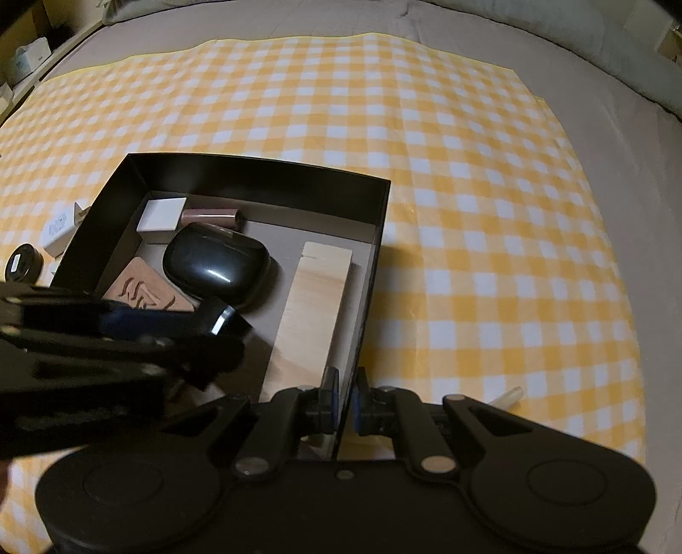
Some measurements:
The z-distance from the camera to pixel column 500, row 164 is 0.27 m.
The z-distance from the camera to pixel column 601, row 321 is 0.22 m.
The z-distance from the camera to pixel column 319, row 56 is 0.33 m.
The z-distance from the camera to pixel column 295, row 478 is 0.06 m.
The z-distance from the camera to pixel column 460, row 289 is 0.22 m.
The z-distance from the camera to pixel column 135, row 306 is 0.18 m.
